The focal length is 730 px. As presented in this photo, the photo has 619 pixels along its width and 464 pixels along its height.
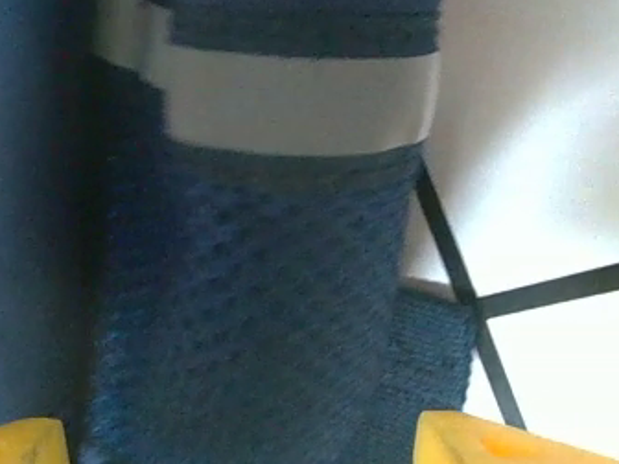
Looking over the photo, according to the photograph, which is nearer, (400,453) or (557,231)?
(557,231)

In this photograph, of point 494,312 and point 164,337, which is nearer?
point 164,337

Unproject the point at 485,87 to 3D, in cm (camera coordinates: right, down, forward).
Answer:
(2.8, -2.3, 12.0)

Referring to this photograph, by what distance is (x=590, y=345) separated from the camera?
0.393ft

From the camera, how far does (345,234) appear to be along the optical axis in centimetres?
8.6

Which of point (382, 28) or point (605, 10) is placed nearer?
point (382, 28)

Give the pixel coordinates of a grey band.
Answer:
(280, 94)

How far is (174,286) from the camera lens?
0.089 metres

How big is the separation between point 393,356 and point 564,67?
0.057 meters

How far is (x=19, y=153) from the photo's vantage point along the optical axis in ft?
0.310

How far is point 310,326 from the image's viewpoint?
8.9 cm

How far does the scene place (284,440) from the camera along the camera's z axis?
0.096 metres

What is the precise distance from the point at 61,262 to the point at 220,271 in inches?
1.18

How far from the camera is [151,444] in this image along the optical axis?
0.098 meters

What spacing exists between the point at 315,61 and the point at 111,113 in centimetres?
3.6

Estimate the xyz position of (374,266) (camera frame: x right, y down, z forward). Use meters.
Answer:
(0.008, 0.004, 0.090)

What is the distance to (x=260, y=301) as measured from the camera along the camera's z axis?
8.7 cm
